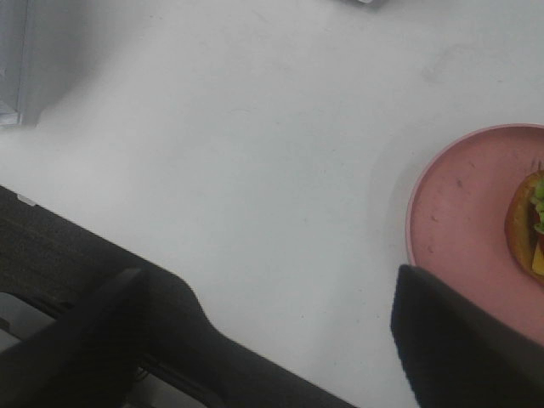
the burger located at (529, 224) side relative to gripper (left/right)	right
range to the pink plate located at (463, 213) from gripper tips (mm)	299
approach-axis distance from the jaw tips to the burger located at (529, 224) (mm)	200
